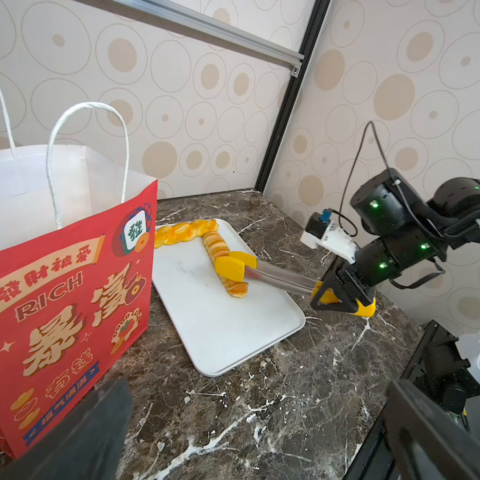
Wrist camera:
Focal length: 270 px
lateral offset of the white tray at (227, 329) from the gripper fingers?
5.9 cm left

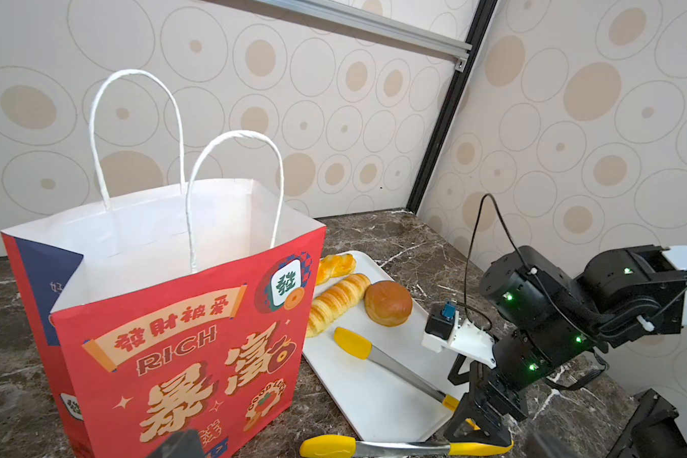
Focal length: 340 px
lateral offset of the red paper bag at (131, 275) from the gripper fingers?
21.3 cm left

